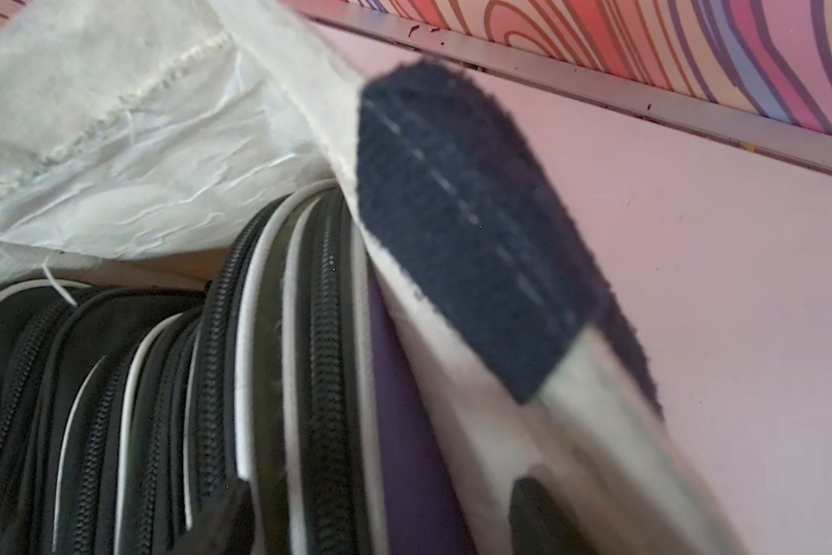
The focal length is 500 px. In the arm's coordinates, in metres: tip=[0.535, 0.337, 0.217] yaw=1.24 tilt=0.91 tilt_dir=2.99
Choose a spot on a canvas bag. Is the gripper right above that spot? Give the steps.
Canvas bag: at (154, 103)
Going straight down, the gripper lands at: (381, 507)
Gap right in the image: about -0.060 m
Gap up in the image: about 0.087 m
Image right, in the arm's axes = (cos(yaw), sin(yaw)) = (cos(1.24), sin(1.24)) = (0.325, 0.946)
Image up, in the arm's axes = (-sin(yaw), cos(yaw)) = (-0.946, 0.325)
Move = gap right * image right + gap up * image up = -0.060 * (0.325, 0.946) + 0.087 * (-0.946, 0.325) = (-0.102, -0.028) m
Target = tip + move = (0.535, 0.337) + (-0.102, -0.028) = (0.433, 0.309) m
Distance to move = sqrt((-0.102)^2 + (-0.028)^2) = 0.106 m
Lined up (within 0.02 m)? 0.106 >= 0.02, so no
